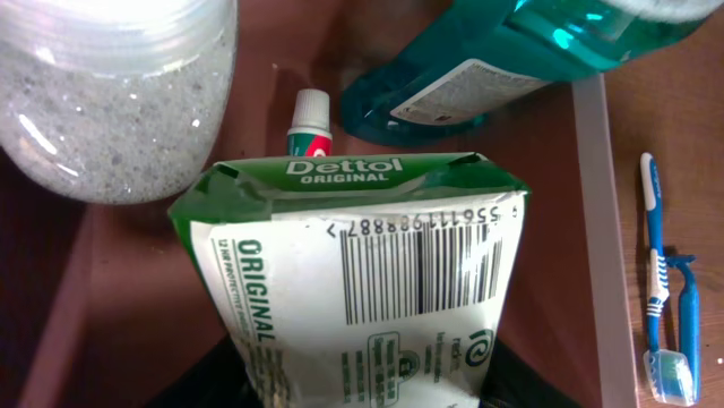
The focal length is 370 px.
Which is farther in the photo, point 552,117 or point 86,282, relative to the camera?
point 552,117

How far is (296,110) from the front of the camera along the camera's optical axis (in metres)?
0.174

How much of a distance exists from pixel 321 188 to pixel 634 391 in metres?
0.149

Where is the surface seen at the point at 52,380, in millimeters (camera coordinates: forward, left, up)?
(125, 107, -60)

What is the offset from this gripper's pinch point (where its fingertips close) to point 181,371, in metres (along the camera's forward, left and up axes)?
(0.061, 0.077, -0.038)

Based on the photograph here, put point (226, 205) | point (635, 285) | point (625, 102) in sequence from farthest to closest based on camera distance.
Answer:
point (625, 102) > point (635, 285) > point (226, 205)

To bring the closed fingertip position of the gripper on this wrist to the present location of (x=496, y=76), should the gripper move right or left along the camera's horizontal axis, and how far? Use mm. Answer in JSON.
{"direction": "right", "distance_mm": 44}

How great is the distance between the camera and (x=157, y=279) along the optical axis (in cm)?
15.7

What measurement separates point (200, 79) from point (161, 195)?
26 millimetres

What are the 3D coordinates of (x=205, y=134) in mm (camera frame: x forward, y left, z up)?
(82, 35, 16)

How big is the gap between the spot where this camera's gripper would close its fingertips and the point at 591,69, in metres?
0.103

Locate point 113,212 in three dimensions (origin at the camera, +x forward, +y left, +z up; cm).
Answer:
(15.3, 10.5, -0.3)

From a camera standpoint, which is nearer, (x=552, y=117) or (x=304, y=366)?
(x=304, y=366)

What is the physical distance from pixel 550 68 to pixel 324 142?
95 mm

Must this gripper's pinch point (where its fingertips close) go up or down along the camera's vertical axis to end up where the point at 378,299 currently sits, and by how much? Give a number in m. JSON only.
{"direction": "up", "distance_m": 0.019}

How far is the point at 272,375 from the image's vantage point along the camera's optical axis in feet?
0.211

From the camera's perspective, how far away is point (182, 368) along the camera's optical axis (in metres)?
0.157

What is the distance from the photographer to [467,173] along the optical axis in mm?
63

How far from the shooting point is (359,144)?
0.203m

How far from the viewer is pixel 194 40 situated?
67 millimetres

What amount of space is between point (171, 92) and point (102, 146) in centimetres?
1.6

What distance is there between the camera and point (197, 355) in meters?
0.160

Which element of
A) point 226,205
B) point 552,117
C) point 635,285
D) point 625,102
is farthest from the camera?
point 625,102

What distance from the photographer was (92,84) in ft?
0.205

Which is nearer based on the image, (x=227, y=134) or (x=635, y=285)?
(x=227, y=134)

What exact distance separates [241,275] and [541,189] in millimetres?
158

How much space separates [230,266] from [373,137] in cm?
14.9
